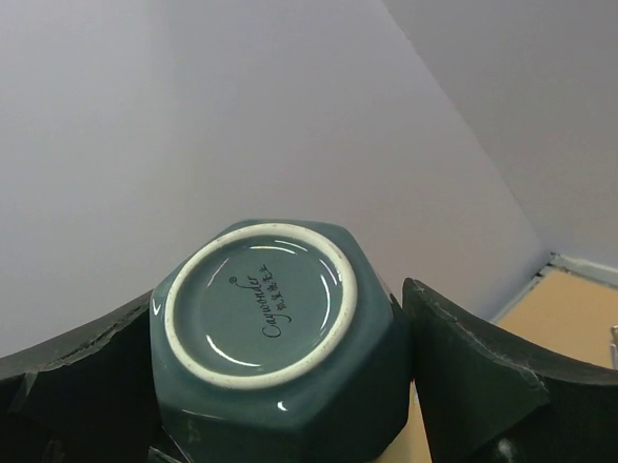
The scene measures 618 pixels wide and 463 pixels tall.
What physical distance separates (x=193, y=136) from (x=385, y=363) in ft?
1.936

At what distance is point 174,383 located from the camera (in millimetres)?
89

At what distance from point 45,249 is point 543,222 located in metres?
0.849

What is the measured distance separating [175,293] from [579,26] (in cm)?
50.6

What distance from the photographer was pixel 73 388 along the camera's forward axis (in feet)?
0.261

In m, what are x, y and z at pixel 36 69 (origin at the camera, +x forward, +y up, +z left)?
(0.553, 0.217, 0.366)

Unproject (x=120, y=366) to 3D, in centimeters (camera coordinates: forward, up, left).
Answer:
(10.0, -3.3, 4.6)

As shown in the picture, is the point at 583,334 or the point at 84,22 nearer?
the point at 84,22

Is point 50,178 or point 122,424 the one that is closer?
point 122,424

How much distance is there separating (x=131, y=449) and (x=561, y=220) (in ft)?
2.603

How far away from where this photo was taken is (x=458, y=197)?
30.61 inches

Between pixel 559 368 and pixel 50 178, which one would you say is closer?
pixel 559 368

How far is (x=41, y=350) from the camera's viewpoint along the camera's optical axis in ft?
0.282

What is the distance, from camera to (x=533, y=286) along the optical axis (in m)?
0.808

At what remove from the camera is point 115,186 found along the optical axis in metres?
0.607

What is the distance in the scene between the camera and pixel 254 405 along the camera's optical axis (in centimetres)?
8.3

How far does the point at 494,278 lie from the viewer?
0.837m
